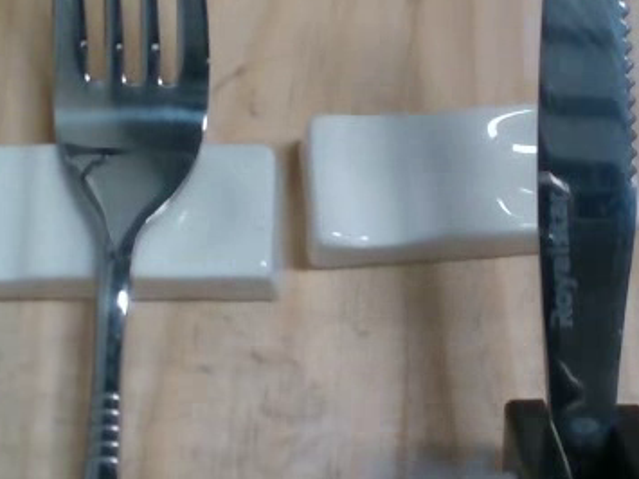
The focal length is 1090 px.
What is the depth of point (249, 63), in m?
0.27
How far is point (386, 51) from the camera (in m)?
0.27
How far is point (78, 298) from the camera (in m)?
0.24
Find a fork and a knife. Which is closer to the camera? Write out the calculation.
Fork: at (130, 135), depth ≈ 23.5 cm
Knife: at (585, 193), depth ≈ 17.1 cm
Comparison: 17.1 < 23.5
Answer: knife
